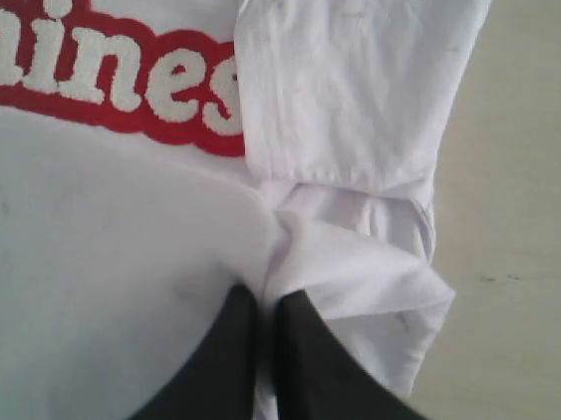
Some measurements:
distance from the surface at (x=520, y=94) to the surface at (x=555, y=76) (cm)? Approximately 2.2 cm.
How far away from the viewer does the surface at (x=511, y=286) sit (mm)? Approximately 284 mm.
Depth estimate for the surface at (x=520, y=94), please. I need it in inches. Approximately 11.1 in.
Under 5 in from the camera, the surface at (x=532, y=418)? No.
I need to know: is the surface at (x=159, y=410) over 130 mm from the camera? No.
